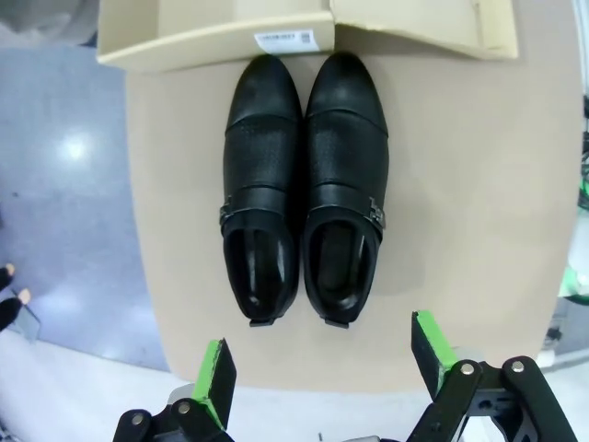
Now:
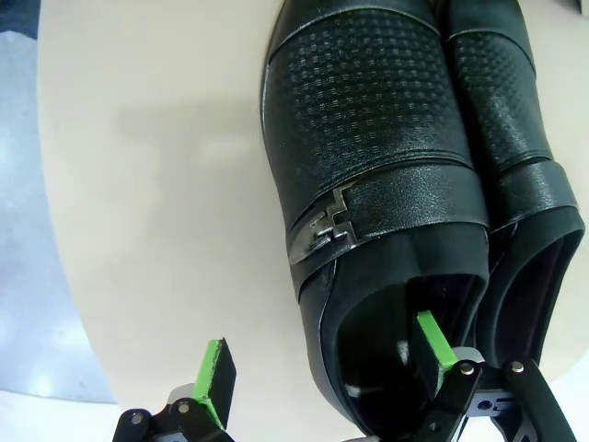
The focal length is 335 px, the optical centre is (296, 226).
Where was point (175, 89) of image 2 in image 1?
[189, 147]
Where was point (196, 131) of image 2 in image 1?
[198, 166]
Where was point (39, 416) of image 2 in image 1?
[99, 376]
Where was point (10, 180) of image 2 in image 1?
[104, 173]
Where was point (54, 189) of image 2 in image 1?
[135, 188]
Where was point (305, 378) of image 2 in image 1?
hidden
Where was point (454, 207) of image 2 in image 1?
[260, 203]
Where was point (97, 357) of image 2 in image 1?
[146, 276]
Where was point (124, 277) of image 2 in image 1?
[165, 233]
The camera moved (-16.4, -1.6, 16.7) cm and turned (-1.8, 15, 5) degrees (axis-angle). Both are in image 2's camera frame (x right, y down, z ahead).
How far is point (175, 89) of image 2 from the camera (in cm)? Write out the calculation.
In image 1: (189, 147)
Lens distortion: too large to triangulate
Estimated depth ≈ 16.2 cm
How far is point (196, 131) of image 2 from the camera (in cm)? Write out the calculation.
In image 1: (198, 166)
Lens distortion: too large to triangulate
Estimated depth ≈ 17.1 cm
